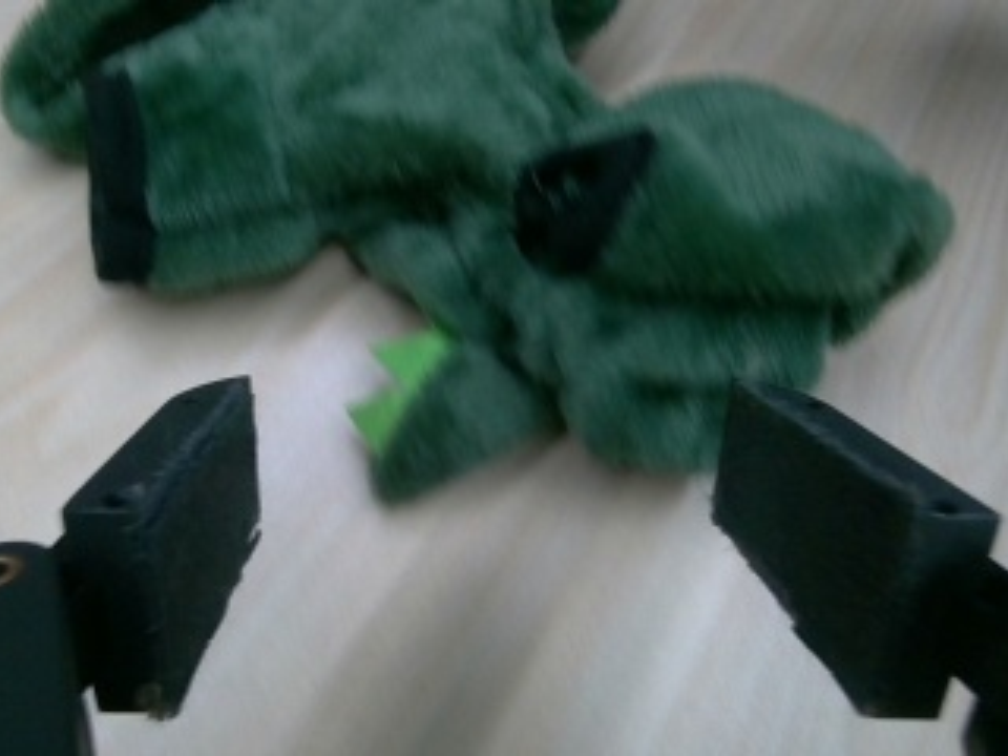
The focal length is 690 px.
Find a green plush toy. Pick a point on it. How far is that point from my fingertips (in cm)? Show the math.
Where the fingertips would meet: at (486, 423), depth ≈ 11.4 cm
Green plush toy: at (637, 250), depth ≈ 13.3 cm
Ahead = object depth - fingertip depth = 13.3 - 11.4 = 1.9 cm
Right of the fingertips ≈ 3.1 cm
Down from the fingertips ≈ -3.2 cm
Total distance = sqrt(ahead^2 + right^2 + down^2) = sqrt(1.9^2 + 3.1^2 + (-3.2)^2) = 4.8 cm
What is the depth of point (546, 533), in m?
0.15
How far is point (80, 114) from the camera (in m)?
0.19
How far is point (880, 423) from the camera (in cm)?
16.8
